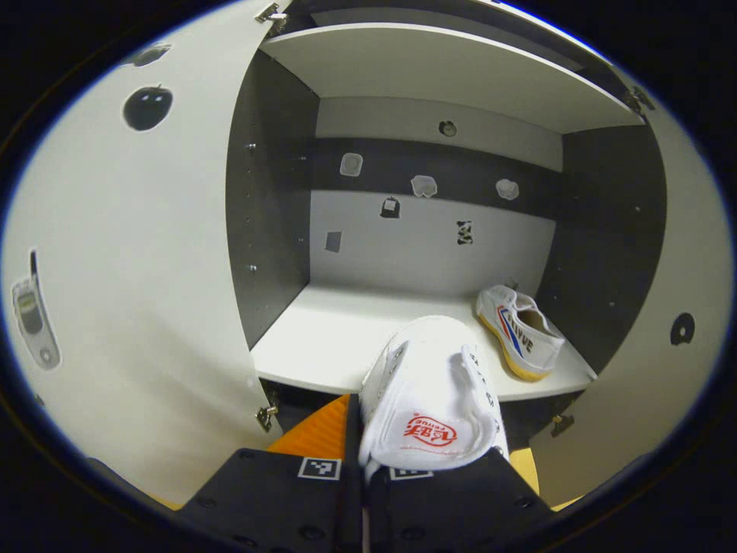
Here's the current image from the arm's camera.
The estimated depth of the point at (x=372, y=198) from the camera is 43.1 cm.
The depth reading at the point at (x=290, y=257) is 37.8 cm.
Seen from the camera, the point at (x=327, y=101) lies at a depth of 34.9 cm.
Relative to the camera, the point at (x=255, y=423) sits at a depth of 23.7 cm.
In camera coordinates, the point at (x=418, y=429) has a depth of 8.6 cm.
